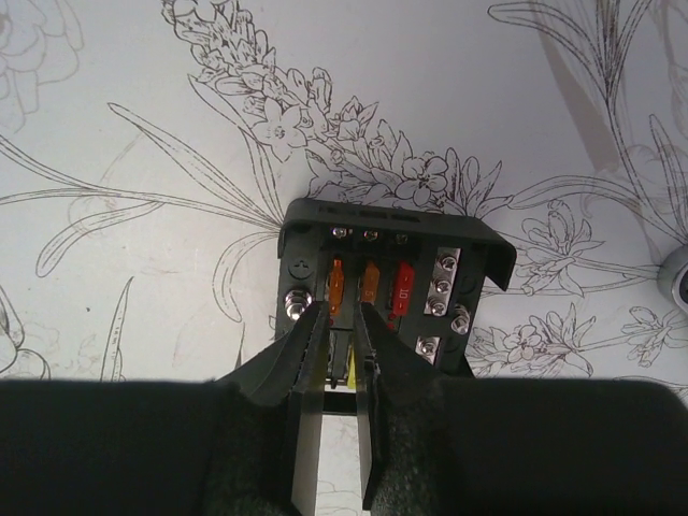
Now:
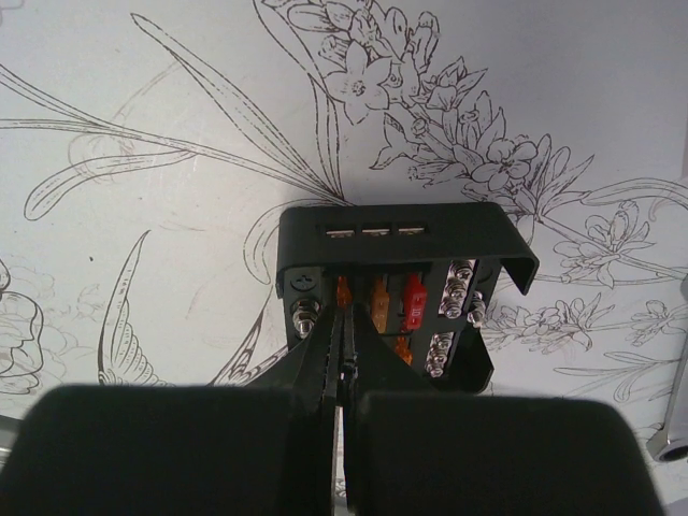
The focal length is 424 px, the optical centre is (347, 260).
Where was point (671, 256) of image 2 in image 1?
[628, 253]
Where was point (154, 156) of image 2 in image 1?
[131, 209]
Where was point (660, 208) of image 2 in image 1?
[590, 203]
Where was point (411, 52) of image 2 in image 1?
[313, 98]
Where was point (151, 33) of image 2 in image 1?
[121, 114]
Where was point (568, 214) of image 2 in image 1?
[501, 220]
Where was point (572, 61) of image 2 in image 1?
[447, 85]
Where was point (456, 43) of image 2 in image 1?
[347, 86]
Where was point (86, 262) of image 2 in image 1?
[84, 313]
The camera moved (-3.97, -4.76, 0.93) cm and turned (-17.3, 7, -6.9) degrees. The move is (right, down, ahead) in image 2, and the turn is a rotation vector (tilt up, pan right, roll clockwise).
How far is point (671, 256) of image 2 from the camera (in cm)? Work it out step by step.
Match in image 1: (628, 253)
Lens distortion: small
With the camera's turn undone = (628, 253) rotated by (17.3, -7, 6.9) degrees = (574, 156)
Shift in y = 156 - 256 = -100 px
Pixels from centre = 156 - 260 = -104 px
Depth = (focal length * move down - pixels from centre * move ahead) / shift = (424 * (-4.76) - (-104) * 0.93) / (-100) = (-2018.24 - (-96.72)) / (-100) = -1921.52 / (-100) = 19.2 cm
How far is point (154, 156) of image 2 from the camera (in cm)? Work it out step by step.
Match in image 1: (131, 209)
Lens distortion: small
With the camera's turn undone = (131, 209) rotated by (17.3, -7, 6.9) degrees = (51, 24)
Shift in y = 24 - 156 = -132 px
Pixels from centre = 24 - 260 = -236 px
Depth = (focal length * move down - pixels from centre * move ahead) / shift = (424 * (-4.76) - (-236) * 0.93) / (-132) = (-2018.24 - (-219.48)) / (-132) = -1798.76 / (-132) = 13.6 cm
